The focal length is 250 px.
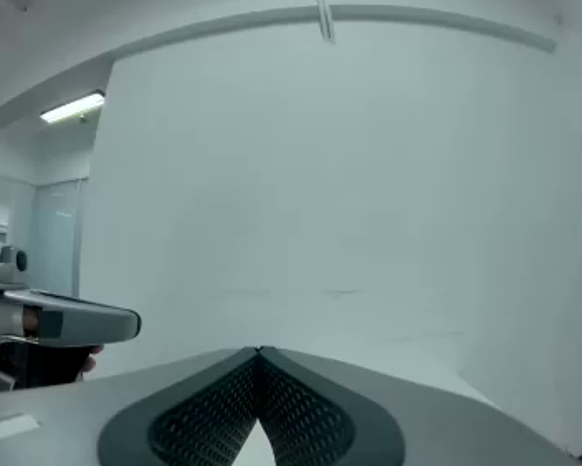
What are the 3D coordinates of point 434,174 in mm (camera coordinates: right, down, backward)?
(468, -188, -759)

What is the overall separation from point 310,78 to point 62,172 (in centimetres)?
388.0

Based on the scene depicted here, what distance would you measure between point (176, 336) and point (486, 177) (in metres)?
1.18

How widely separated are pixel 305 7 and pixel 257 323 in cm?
120.7

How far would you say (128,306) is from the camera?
763 mm

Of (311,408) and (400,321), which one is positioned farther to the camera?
(400,321)

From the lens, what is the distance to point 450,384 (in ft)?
2.18

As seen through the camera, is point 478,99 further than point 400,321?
Yes

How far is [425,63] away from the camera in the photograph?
811 mm

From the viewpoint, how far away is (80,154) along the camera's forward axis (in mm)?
2690

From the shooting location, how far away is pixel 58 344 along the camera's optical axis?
4.77 inches

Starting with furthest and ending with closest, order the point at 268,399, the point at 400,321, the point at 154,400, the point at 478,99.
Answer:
the point at 478,99 > the point at 400,321 > the point at 268,399 > the point at 154,400

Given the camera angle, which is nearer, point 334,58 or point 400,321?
point 400,321

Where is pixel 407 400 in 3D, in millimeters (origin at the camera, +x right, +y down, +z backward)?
(37, 51, -66)

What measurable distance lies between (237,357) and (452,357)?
0.87m

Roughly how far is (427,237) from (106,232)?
1.12m

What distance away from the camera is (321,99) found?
81.2cm

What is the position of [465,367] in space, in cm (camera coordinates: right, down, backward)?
(57.1, 43.0, -67.8)

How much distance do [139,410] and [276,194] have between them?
2.450 feet

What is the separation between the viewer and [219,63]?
86.2cm

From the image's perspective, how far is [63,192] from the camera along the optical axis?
2.75m

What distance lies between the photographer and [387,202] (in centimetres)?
75.8

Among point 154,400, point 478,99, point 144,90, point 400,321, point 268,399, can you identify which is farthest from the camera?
point 144,90
